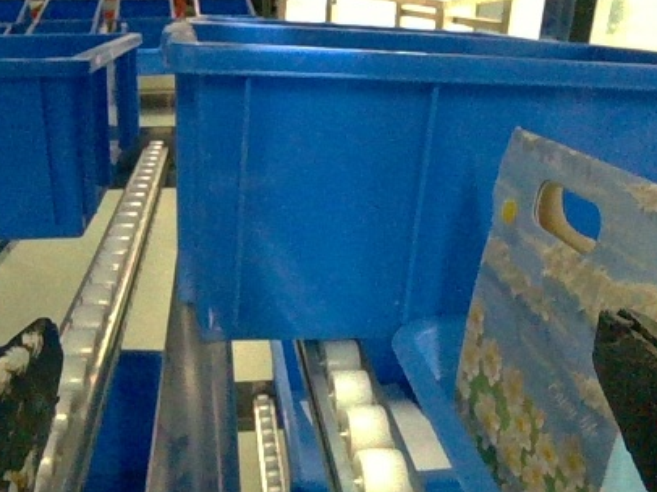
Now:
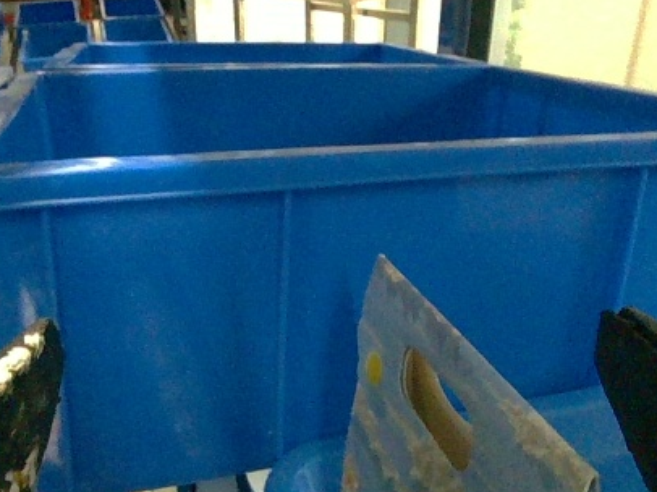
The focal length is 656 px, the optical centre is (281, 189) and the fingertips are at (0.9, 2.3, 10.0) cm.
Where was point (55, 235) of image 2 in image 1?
[252, 101]
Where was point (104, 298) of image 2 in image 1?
[281, 160]
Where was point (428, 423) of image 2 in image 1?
[557, 235]
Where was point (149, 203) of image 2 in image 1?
[327, 83]
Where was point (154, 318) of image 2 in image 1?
[318, 185]
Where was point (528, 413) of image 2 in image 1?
[649, 186]
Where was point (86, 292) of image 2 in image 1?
[268, 153]
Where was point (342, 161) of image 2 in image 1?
[484, 63]
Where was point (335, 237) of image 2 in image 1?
[470, 133]
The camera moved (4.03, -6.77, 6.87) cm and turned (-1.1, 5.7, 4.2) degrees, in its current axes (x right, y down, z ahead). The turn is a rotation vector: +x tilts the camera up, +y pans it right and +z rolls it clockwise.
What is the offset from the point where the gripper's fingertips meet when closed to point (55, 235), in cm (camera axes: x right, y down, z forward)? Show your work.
Match in image 1: (252, 101)
Lens distortion: small
With the camera's turn undone = (252, 101) rotated by (1.1, -5.7, -4.2) degrees = (179, 92)
Parallax in y = 92 - 235 = -143 px
Pixels from centre = 92 - 189 = -97 px
Depth = (focal length * move down - pixels from centre * move ahead) / parallax = (656 * (-6.77) - (-97) * 6.87) / (-143) = (-4441.12 - (-666.39)) / (-143) = -3774.73 / (-143) = 26.4 cm
Right of the camera = (x - centre x) * depth / focal length = (55 - 281) * 26.4 / 656 = -9.1 cm
Down from the camera = (y - centre y) * depth / focal length = (235 - 189) * 26.4 / 656 = 1.9 cm
From the fingertips = (right, down, depth) - fingertips = (-9.1, 1.9, 26.4) - (0.9, 2.3, 10.0) = (-10.0, -0.4, 16.4) cm
Between the fingers? no
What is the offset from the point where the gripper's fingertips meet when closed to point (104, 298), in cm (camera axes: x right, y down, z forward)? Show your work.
Match in image 1: (281, 160)
Lens distortion: small
With the camera's turn undone = (281, 160) rotated by (1.1, -5.7, -4.2) degrees = (213, 150)
Parallax in y = 150 - 298 = -148 px
Pixels from centre = 150 - 189 = -39 px
Depth = (focal length * move down - pixels from centre * move ahead) / parallax = (656 * (-6.77) - (-39) * 6.87) / (-148) = (-4441.12 - (-267.93)) / (-148) = -4173.19 / (-148) = 28.2 cm
Right of the camera = (x - centre x) * depth / focal length = (104 - 281) * 28.2 / 656 = -7.6 cm
Down from the camera = (y - centre y) * depth / focal length = (298 - 189) * 28.2 / 656 = 4.7 cm
From the fingertips = (right, down, depth) - fingertips = (-7.6, 4.7, 28.2) - (0.9, 2.3, 10.0) = (-8.5, 2.4, 18.2) cm
Between the fingers? no
